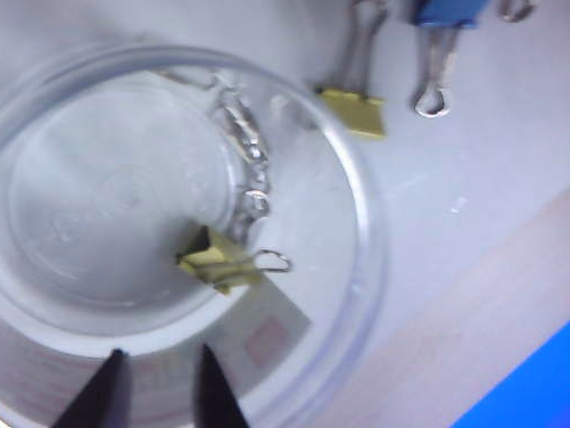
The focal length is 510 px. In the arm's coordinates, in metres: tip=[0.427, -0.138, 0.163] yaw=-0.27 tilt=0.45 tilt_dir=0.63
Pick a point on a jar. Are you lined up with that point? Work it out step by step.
Jar: pixel (150, 246)
Where the gripper would land: (119, 234)
Offset right in the image ~ 0.011 m
Offset up in the image ~ -0.006 m
Image right, in the arm's axes = (cos(yaw), sin(yaw)) = (cos(-0.27), sin(-0.27)) = (0.964, -0.267)
Image up, in the arm's axes = (-sin(yaw), cos(yaw)) = (0.267, 0.964)
Move = offset right * image right + offset up * image up = 0.011 * (0.964, -0.267) + (-0.006) * (0.267, 0.964) = (0.009, -0.009) m
Goal = tip + move = (0.427, -0.138) + (0.009, -0.009) = (0.436, -0.147) m
Distance to move = sqrt(0.009**2 + (-0.009)**2) = 0.013 m
Lined up (within 0.02 m)? 0.013 < 0.02, so yes
